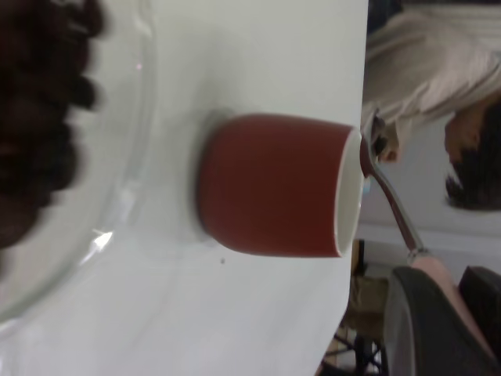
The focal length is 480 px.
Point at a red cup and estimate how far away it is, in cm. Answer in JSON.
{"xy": [270, 185], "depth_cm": 27.1}
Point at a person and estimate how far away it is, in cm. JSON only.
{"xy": [438, 70], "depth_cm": 90.0}
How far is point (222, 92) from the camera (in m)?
0.320
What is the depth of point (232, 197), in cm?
28.0
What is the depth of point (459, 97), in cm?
101.4
